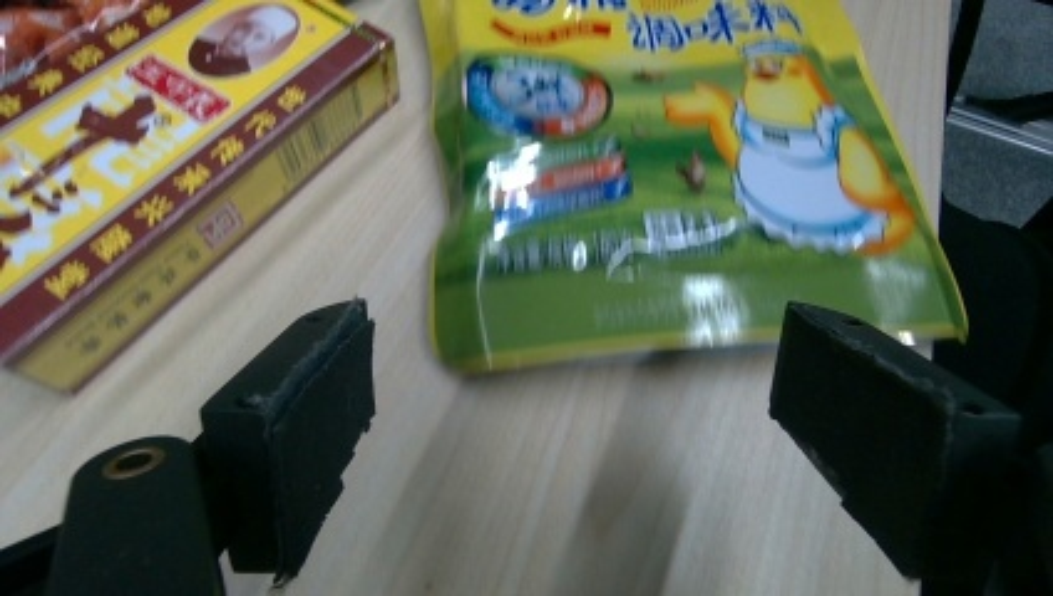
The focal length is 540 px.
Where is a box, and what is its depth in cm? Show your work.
Position in the image: (170, 130)
Endpoints: (64, 56), (235, 244)
Size in the image = √((235 - 64)² + (244 - 56)²) = 254 px
Actual size ≈ 6.2 cm
Distance = focal length × actual size / size in the image = 540 × 6.2 / 254 = 13.2 cm
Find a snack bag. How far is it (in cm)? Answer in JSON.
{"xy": [681, 189], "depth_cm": 13.8}
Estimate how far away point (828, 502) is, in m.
0.12
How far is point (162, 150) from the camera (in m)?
0.13
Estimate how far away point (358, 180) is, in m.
0.16
